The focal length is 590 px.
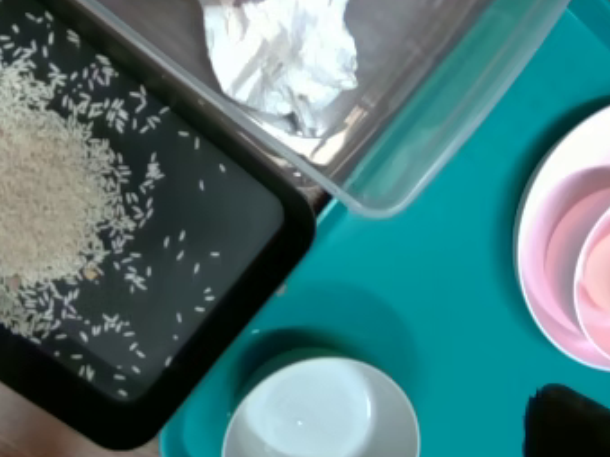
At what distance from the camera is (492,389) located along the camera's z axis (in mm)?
427

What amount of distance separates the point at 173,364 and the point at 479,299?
209 mm

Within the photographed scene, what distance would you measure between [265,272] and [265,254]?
11mm

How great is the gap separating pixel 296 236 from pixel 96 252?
0.402 ft

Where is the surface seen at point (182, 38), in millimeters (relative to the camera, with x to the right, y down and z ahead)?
(-72, -111, 332)

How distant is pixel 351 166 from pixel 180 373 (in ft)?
0.551

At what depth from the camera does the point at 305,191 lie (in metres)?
0.365

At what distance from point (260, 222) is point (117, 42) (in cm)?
13.7

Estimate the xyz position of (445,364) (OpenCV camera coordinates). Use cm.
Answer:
(9.5, 9.3, 41.5)

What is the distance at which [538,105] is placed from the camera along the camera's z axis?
0.397 meters

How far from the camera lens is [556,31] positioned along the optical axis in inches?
15.40

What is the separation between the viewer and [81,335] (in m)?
0.353

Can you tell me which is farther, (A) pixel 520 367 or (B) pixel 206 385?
(A) pixel 520 367

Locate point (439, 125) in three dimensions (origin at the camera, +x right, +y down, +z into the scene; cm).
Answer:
(6.8, -5.3, 30.2)

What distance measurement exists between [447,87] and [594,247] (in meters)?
0.153

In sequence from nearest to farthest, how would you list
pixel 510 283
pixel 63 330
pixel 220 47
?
pixel 220 47
pixel 63 330
pixel 510 283

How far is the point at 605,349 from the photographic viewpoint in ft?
1.277

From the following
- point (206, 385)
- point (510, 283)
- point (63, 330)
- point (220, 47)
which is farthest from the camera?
point (510, 283)

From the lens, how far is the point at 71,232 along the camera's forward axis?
0.339m

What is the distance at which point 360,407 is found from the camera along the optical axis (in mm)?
398

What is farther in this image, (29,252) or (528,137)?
(528,137)

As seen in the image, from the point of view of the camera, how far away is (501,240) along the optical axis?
0.408 meters

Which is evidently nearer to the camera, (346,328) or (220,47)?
(220,47)
